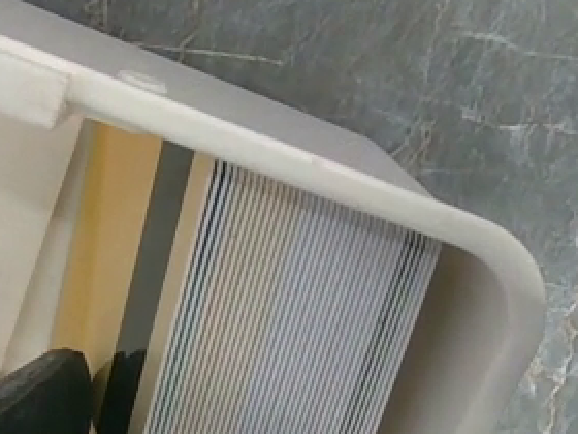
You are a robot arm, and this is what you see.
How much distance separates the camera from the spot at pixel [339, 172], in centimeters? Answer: 11.3 cm
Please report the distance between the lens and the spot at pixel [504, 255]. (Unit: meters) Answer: 0.117 m
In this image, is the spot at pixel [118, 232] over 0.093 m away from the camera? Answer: Yes
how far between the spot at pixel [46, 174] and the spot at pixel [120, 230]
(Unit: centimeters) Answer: 3.1 cm
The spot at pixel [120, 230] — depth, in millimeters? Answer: 149 mm
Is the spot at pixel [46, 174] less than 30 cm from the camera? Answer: Yes
